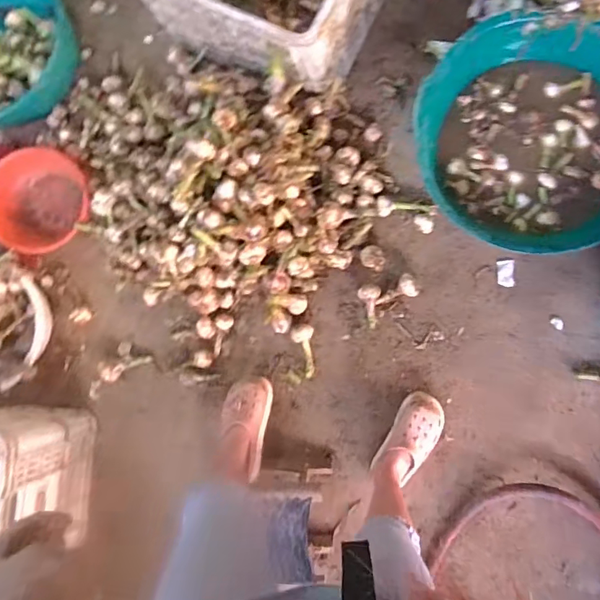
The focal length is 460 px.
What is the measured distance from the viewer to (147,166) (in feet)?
4.159

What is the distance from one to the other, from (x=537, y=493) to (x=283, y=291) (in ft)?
2.738

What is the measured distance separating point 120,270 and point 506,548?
1.273 meters

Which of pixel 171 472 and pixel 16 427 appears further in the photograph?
pixel 171 472

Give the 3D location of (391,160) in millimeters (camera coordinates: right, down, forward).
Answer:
(257, -389, 1243)

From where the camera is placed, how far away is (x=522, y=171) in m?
1.086

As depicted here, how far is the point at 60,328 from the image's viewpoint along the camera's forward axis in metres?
1.457

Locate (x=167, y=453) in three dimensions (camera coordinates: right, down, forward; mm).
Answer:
(-364, 430, 1364)

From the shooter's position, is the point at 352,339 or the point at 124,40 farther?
the point at 124,40

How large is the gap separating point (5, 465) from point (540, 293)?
1.339 m

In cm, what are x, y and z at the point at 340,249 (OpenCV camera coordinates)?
(10.9, -13.4, 118.7)

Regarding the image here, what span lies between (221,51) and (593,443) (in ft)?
4.766

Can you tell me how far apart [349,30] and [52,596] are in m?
1.781

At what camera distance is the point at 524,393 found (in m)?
1.181

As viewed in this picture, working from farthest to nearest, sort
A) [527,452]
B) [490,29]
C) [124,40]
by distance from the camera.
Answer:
[124,40], [527,452], [490,29]

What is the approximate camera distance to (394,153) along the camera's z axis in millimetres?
1241

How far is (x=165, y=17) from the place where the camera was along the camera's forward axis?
1256 millimetres

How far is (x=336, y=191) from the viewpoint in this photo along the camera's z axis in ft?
3.871

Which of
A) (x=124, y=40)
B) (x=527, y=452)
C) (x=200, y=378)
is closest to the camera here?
(x=527, y=452)

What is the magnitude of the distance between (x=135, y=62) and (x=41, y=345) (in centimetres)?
88.4

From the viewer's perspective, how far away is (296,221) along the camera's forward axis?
1143mm

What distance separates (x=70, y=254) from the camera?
4.737 ft

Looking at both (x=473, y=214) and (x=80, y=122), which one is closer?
(x=473, y=214)
